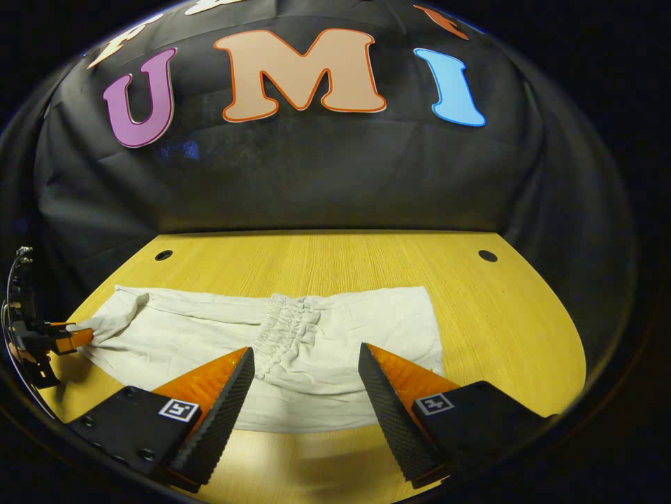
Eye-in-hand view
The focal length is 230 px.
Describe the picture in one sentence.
A pale garment with a gathered section lies on a wooden table in front of a black backdrop with colorful letters, with gripper jaws in the foreground and another gripper at the left.
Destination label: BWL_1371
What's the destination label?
BWL_1371
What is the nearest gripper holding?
Nothing; its jaws are open
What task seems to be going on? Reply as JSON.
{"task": "handling or folding a garment"}
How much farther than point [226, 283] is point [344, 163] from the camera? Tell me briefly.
75 mm.
